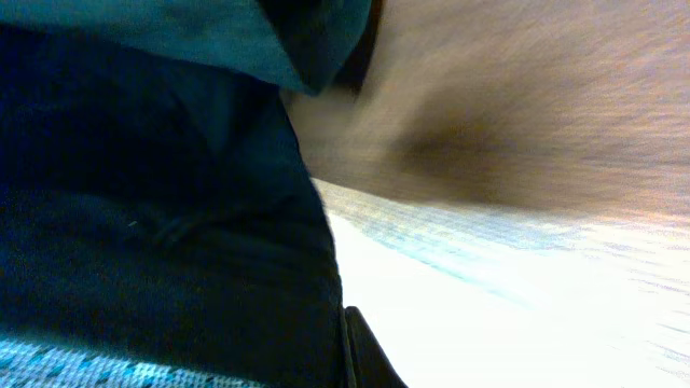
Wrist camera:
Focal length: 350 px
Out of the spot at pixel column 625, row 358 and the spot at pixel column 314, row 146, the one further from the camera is the spot at pixel column 314, row 146.
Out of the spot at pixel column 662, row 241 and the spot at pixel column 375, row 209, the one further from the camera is the spot at pixel column 375, row 209.
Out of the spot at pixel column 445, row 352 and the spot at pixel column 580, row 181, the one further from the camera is the spot at pixel column 445, row 352.
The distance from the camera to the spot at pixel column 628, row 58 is 10.5cm.
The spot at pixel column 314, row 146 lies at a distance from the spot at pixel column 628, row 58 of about 18.9cm.
